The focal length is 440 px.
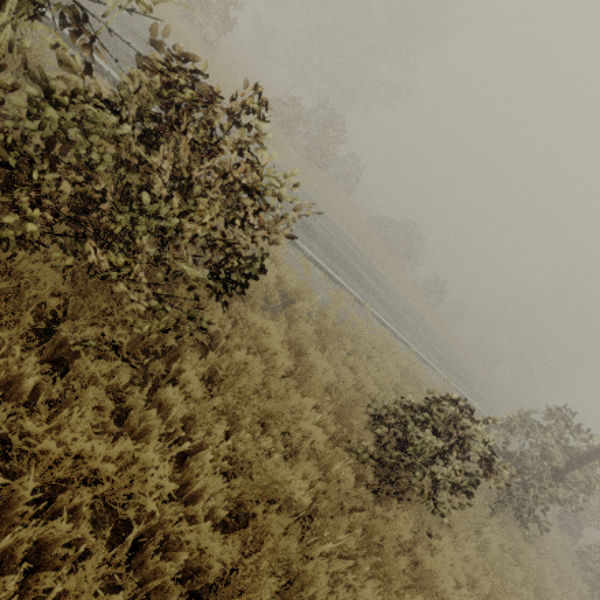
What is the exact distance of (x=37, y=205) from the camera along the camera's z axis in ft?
9.94

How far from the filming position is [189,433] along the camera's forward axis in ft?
14.1

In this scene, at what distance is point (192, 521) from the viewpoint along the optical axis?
11.9ft

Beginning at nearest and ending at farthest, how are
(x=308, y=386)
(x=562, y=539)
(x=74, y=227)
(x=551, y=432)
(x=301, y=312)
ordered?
(x=74, y=227) → (x=308, y=386) → (x=301, y=312) → (x=551, y=432) → (x=562, y=539)

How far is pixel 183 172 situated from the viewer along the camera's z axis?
358 cm

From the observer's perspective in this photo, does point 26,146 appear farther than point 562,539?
No

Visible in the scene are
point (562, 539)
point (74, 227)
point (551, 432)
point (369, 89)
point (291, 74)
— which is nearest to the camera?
point (74, 227)

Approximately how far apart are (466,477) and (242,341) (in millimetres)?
3979

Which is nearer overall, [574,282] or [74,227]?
[74,227]

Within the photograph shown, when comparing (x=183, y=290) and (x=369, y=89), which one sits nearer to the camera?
(x=183, y=290)

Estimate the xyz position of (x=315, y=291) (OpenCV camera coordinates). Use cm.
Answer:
(39, -21, 1095)

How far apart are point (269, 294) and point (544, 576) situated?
11.2 metres

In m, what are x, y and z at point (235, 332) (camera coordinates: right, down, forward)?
(-0.90, 0.46, 6.21)

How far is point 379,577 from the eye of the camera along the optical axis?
5.27 meters

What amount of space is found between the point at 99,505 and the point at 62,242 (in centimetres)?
236

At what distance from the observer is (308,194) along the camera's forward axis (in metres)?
18.5

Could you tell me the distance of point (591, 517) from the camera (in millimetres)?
19650

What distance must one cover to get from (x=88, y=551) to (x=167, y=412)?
4.51 ft

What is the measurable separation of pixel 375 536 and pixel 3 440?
4.24m

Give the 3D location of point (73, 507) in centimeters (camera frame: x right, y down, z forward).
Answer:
(-153, 140, 301)

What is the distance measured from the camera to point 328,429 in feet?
21.5
